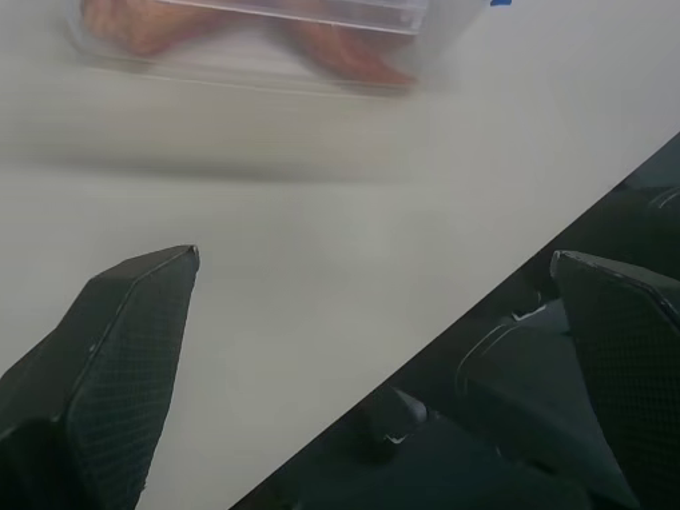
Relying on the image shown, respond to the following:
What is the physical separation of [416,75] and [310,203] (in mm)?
64

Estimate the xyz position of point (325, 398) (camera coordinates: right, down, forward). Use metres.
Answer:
(-0.004, 0.041, 0.151)

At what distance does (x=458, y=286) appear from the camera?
0.179 meters

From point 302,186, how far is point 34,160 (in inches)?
2.99

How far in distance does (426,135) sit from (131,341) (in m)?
0.138

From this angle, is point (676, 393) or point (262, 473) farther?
point (262, 473)

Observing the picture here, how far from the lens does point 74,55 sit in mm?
152

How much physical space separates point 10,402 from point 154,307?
2.5 centimetres

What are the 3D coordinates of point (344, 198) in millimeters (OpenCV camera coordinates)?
(1, -18, 169)

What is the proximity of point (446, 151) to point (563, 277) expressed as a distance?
0.310 ft

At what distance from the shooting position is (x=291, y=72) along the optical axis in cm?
17.9

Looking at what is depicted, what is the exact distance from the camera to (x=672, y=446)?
0.221 ft

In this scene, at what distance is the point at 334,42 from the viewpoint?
174mm

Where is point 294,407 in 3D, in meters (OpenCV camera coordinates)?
(-0.012, 0.042, 0.146)

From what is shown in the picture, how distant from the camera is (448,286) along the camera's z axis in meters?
0.177

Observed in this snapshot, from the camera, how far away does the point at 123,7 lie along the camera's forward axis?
152mm

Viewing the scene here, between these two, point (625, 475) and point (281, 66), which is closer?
point (625, 475)

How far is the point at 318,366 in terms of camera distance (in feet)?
0.498

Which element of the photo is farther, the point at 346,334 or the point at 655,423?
the point at 346,334

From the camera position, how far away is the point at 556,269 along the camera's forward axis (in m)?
0.104

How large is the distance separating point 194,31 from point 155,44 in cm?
1.3
